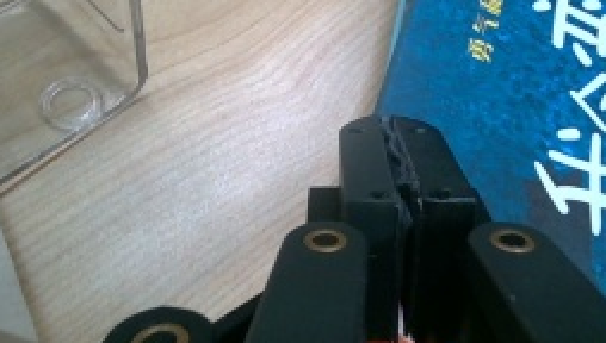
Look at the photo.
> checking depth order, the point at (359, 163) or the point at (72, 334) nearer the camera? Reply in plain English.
Weighing the point at (359, 163) against the point at (72, 334) for camera distance, the nearer is the point at (359, 163).
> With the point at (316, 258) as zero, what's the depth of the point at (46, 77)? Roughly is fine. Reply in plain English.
The depth of the point at (46, 77) exceeds that of the point at (316, 258) by 3 inches.
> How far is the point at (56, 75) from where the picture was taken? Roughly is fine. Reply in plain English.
The range from the camera to the point at (56, 75) is 6 inches.
